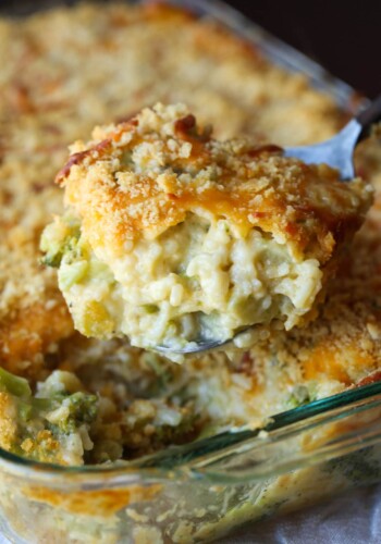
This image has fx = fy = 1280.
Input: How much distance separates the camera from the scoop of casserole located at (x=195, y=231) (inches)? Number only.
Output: 15.4
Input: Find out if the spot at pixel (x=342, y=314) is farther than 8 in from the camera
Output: yes
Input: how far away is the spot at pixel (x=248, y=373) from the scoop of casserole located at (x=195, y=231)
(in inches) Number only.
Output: 2.5
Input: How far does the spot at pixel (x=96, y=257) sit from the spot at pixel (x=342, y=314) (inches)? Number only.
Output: 3.4
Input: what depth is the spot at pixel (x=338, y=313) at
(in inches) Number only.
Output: 16.8
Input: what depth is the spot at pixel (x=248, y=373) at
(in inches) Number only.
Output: 16.9
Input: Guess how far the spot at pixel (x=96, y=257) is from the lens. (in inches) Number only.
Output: 15.6
